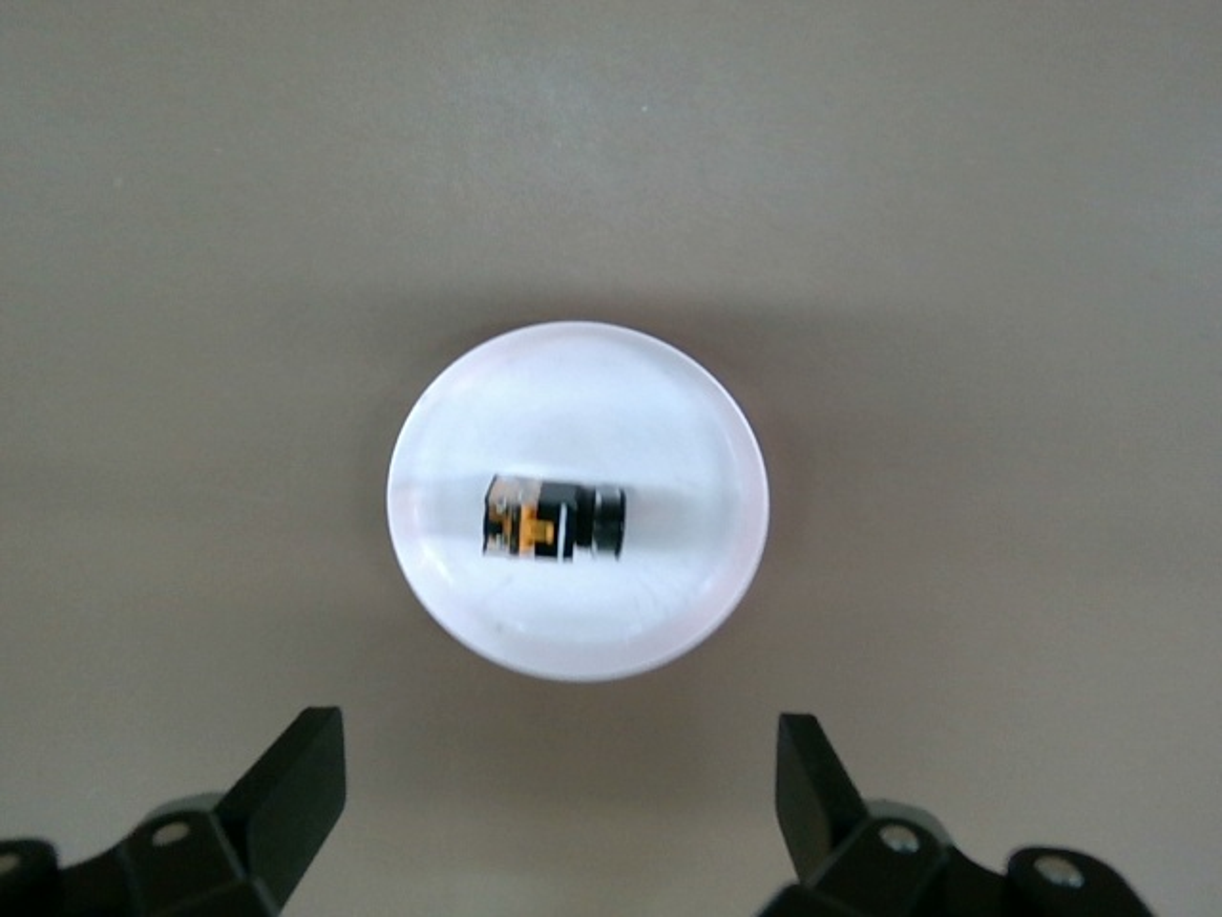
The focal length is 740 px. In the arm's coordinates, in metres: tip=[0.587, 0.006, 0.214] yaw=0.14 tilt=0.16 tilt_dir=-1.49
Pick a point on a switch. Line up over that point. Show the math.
Switch: pixel (550, 522)
Where the gripper would land: (593, 464)
Error right in the picture ≈ -0.020 m
Error up in the picture ≈ -0.017 m
Picture right, in the arm's axes = (cos(yaw), sin(yaw)) = (cos(0.14), sin(0.14)) = (0.990, 0.140)
Picture up, in the arm's axes = (-sin(yaw), cos(yaw)) = (-0.140, 0.990)
Move = error right × picture right + error up × picture up = -0.020 × (0.990, 0.140) + (-0.017) × (-0.140, 0.990) = (-0.017, -0.020) m
Target = tip + move = (0.587, 0.006) + (-0.017, -0.020) = (0.570, -0.014) m
Distance to move = √((-0.017)² + (-0.020)²) = 0.026 m
Lined up before the move (within 0.02 m)? 0.026 ≥ 0.02, so no
